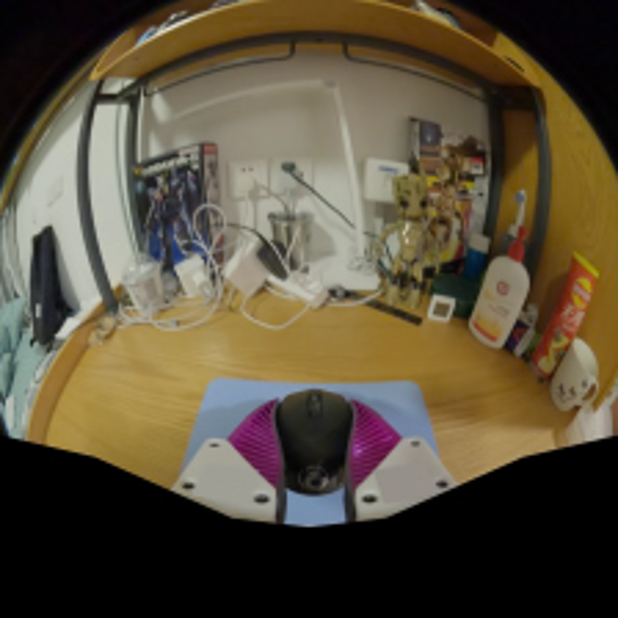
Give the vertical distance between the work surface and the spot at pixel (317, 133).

It's 11.9 in up.

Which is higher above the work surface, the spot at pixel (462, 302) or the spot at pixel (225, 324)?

The spot at pixel (462, 302) is higher.

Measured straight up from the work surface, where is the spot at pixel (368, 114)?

Its height is 14.0 in.

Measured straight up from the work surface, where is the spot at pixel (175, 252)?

Its height is 3.0 in.

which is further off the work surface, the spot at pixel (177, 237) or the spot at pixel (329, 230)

It's the spot at pixel (177, 237).

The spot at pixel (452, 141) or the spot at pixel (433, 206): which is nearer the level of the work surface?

The spot at pixel (433, 206) is lower.

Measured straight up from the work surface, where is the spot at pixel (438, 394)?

It's 0.0 in up.

